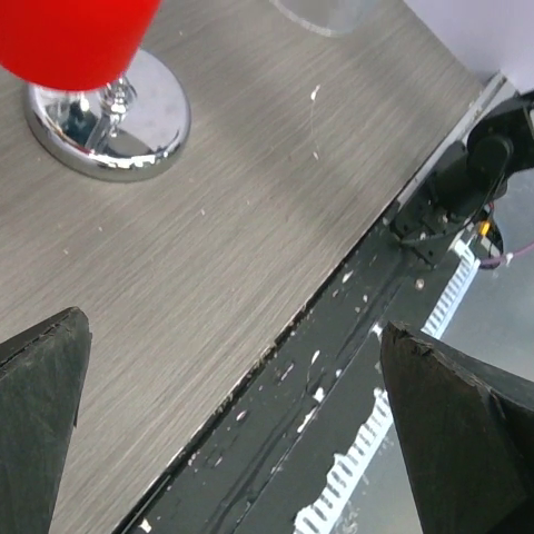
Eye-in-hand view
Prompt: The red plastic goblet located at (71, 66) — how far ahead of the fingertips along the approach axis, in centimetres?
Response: 13.3cm

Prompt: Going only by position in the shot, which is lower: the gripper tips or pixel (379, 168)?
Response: The gripper tips

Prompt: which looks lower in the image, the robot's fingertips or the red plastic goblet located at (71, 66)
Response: The robot's fingertips

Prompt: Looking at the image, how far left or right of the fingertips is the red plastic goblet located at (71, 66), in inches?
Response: Left: 3.1in

